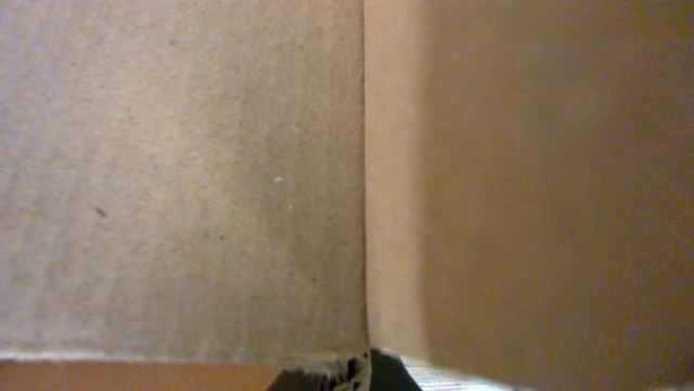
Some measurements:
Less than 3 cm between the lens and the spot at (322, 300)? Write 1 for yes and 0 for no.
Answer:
0
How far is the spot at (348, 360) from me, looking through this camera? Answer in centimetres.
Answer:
The spot at (348, 360) sits about 6.3 cm away.
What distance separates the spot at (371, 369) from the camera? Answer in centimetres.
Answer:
It's 6.1 cm away.
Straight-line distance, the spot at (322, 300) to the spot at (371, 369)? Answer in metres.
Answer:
0.014 m or so.
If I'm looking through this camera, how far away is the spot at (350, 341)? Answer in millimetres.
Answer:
Close to 63 mm.
